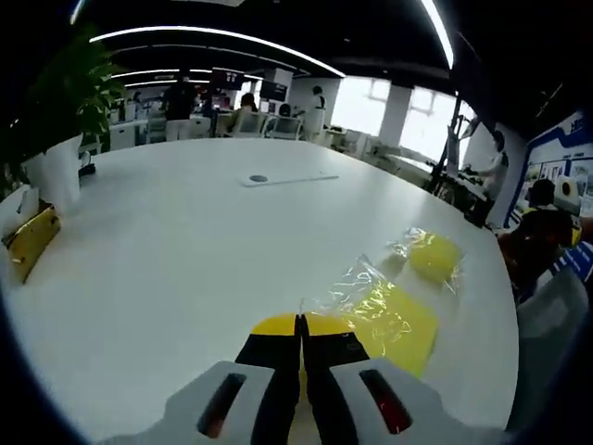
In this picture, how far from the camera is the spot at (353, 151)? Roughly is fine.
The depth is 453 cm.
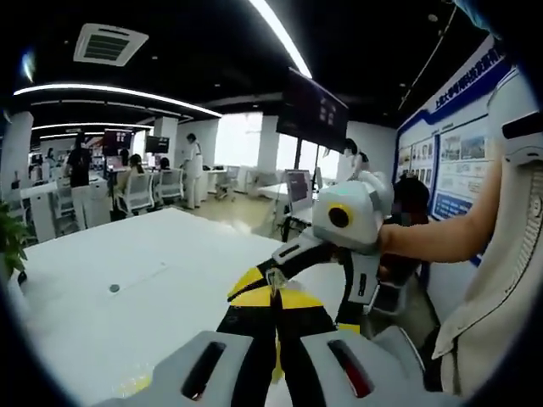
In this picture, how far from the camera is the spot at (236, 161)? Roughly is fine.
The depth is 533 cm.
